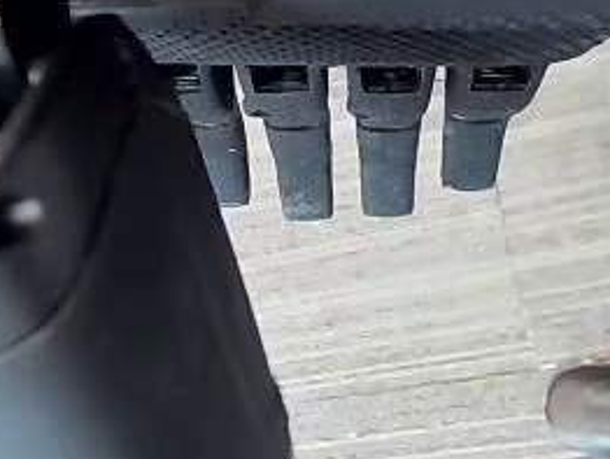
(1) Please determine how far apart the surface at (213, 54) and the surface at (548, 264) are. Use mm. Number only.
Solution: 557
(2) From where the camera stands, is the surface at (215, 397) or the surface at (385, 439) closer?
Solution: surface at (215, 397)
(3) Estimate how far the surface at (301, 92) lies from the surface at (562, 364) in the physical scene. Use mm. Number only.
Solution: 545
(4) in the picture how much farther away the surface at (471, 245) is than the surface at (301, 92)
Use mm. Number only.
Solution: 503
